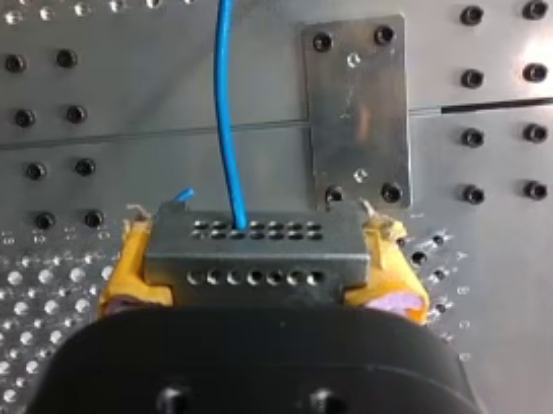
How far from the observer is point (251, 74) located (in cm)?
32.6

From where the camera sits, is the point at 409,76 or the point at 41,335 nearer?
the point at 409,76

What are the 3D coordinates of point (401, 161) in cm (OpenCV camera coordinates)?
(6.6, -2.4, 32.4)

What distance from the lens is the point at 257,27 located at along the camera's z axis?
320 mm

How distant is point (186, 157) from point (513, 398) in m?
0.232

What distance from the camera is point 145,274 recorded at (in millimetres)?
113

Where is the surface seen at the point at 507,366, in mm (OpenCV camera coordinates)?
(130, 90, 350)

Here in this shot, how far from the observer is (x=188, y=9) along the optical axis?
1.053 ft

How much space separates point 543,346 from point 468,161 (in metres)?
0.114

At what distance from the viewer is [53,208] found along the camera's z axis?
35.7cm

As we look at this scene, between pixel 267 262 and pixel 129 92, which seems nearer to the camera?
pixel 267 262

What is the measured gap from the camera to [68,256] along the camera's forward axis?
36.3cm

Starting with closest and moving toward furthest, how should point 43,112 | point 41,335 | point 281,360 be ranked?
point 281,360
point 43,112
point 41,335

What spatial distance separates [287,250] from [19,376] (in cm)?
33.8

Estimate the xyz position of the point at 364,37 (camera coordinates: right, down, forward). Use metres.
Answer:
(0.045, -0.086, 0.311)

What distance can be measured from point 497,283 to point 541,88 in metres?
0.106

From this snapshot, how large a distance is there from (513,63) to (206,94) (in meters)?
0.159

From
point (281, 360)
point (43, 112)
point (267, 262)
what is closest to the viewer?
point (281, 360)

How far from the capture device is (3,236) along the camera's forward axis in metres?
0.365

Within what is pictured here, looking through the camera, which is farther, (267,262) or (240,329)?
(267,262)

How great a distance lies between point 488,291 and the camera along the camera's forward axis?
0.341 metres

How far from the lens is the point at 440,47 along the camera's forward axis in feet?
1.026

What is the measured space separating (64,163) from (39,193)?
0.025 metres
